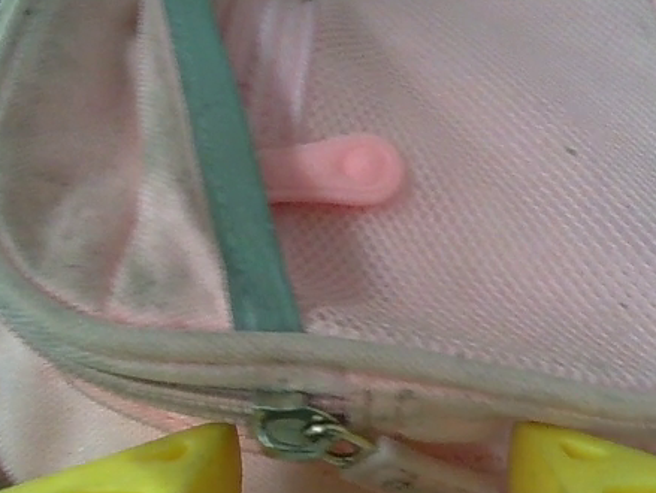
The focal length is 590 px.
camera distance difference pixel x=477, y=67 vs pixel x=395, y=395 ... 5.8 cm
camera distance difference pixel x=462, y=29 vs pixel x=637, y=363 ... 4.8 cm
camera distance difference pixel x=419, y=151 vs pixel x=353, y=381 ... 4.7 cm
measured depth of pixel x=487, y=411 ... 8.3 cm
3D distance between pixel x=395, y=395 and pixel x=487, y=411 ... 1.4 cm
